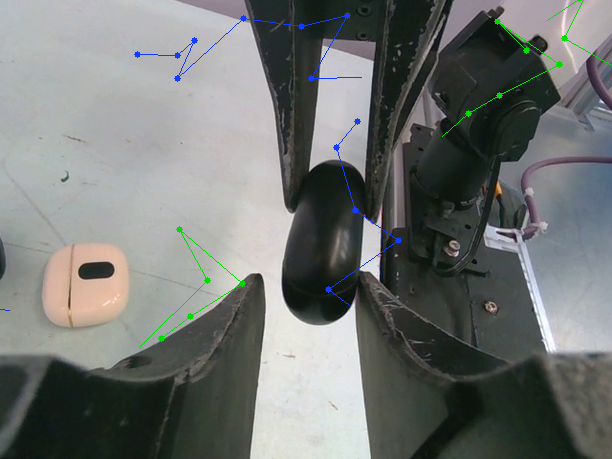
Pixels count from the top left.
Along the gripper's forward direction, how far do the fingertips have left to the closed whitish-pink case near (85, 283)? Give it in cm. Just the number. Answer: 4.3
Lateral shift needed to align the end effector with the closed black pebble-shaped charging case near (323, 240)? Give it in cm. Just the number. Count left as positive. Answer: -0.5
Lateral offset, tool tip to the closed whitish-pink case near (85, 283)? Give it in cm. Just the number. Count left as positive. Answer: +12.7
